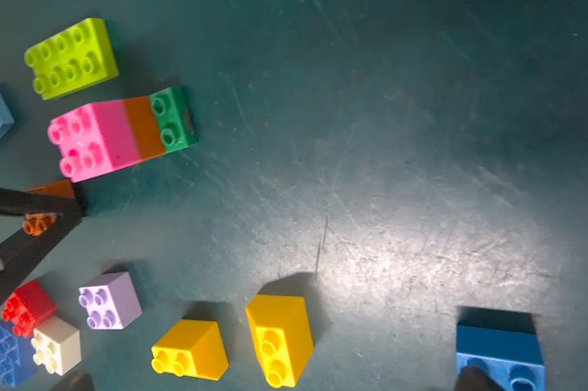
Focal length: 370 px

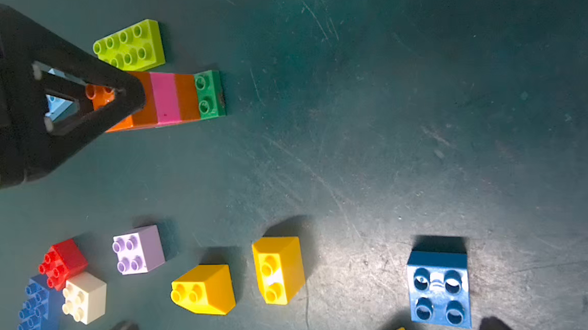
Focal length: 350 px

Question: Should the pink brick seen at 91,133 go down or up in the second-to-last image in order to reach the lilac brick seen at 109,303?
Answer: down

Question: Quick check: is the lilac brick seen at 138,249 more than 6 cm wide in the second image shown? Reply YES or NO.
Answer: NO

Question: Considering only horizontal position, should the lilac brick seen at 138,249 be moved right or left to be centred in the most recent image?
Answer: right

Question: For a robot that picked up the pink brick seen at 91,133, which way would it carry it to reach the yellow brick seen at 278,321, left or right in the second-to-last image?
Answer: right

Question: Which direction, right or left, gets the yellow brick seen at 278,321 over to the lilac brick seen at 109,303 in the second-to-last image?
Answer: left

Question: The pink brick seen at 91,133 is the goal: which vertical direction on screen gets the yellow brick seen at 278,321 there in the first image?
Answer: up

